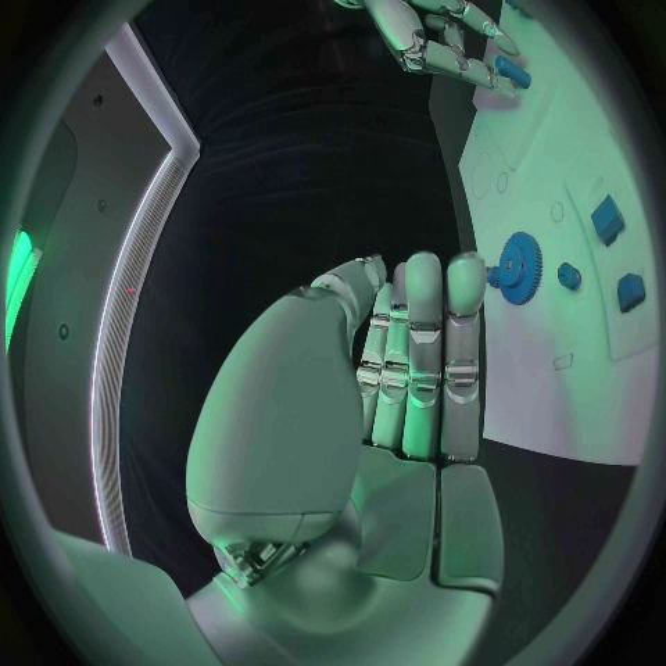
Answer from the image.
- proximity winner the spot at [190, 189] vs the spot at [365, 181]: spot at [365, 181]
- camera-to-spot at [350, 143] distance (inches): 27.6
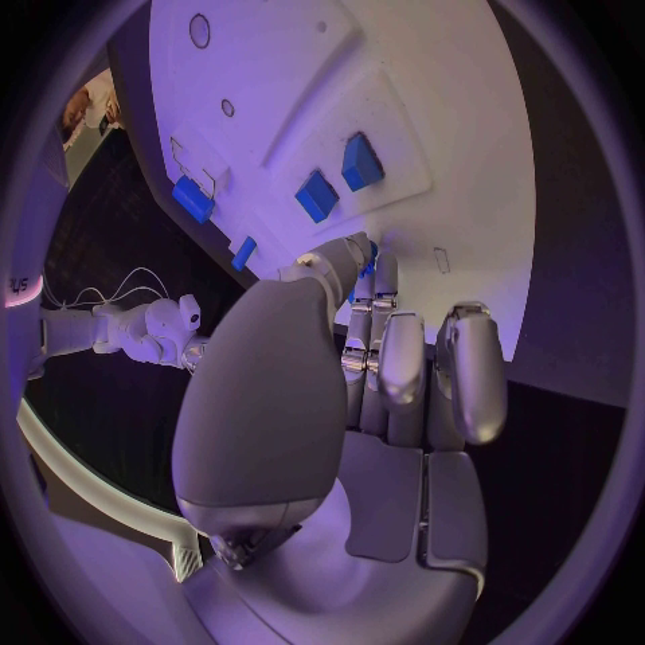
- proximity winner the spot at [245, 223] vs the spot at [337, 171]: spot at [337, 171]
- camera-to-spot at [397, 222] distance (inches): 4.3
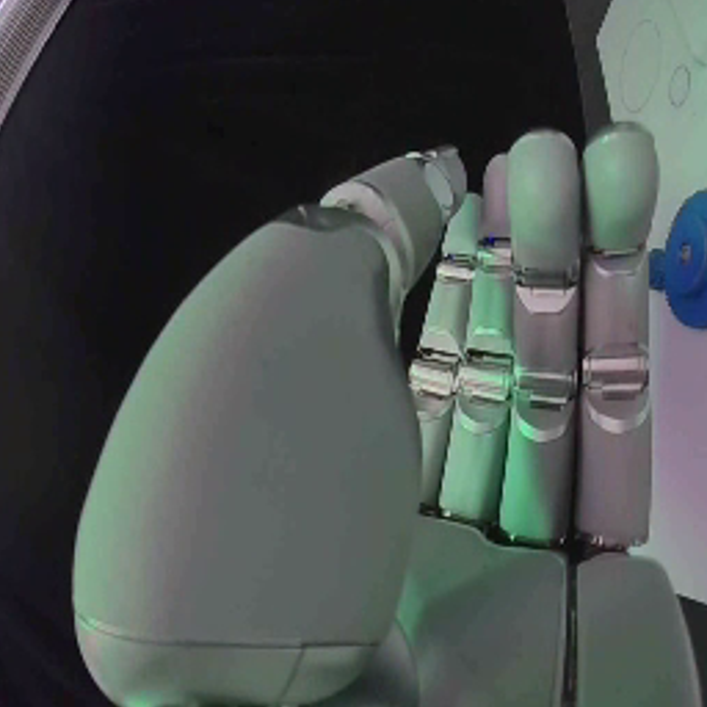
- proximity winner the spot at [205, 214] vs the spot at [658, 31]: spot at [658, 31]
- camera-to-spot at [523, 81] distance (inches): 25.2
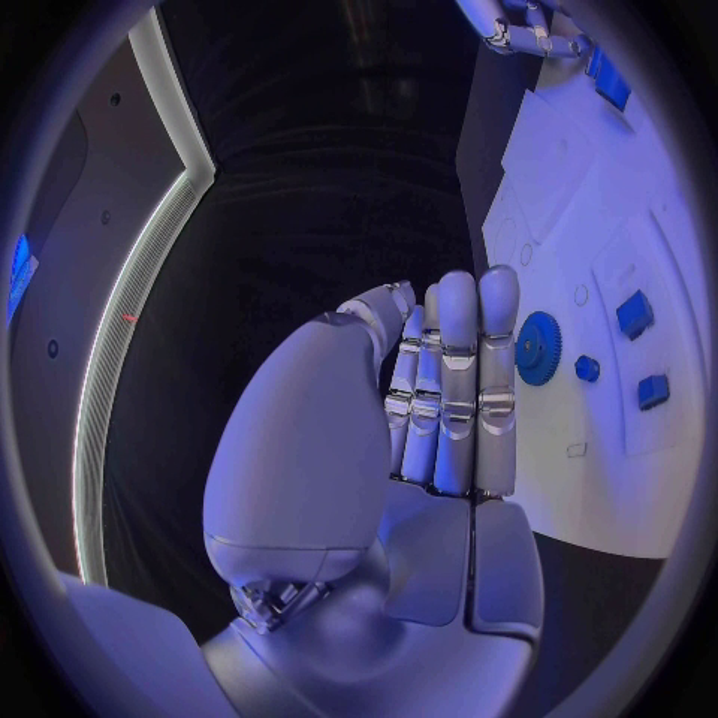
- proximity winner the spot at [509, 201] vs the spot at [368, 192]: spot at [509, 201]
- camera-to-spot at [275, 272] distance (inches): 29.4
